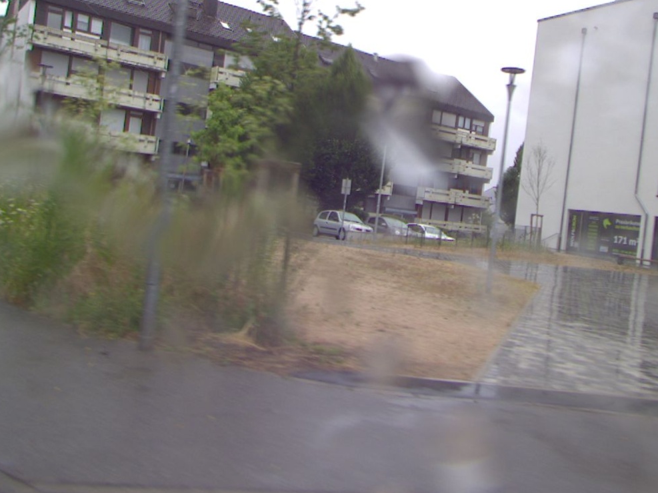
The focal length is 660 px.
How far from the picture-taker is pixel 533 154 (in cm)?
3876

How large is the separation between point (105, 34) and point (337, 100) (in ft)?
51.4

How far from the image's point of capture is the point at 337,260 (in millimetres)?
17214

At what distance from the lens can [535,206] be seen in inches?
1513

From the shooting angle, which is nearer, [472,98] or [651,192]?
[651,192]

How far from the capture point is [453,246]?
3063cm

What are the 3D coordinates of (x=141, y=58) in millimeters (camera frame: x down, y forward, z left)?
(-11979, 43479, 12365)

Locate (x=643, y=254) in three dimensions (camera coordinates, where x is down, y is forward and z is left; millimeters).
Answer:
(362, 31939, -15569)

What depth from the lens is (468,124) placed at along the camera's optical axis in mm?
61348

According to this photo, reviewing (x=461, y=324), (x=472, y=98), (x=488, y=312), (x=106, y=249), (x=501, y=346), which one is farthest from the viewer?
(x=472, y=98)

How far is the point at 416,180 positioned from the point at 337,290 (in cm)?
4833

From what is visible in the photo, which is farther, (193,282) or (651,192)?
(651,192)

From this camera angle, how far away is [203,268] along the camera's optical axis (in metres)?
6.70

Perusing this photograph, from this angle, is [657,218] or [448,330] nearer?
[448,330]

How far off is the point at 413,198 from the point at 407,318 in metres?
50.0

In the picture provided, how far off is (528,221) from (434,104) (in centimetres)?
2250

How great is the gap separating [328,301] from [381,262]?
9.31 m

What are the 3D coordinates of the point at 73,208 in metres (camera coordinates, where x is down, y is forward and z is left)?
(-0.39, 6.85, 2.61)

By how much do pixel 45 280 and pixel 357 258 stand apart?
13016mm

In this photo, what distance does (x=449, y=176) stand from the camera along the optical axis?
60469 millimetres

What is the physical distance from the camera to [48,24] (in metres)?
41.2

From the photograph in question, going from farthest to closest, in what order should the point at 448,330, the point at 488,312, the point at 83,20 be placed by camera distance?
the point at 83,20, the point at 488,312, the point at 448,330

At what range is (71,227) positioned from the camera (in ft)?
23.0
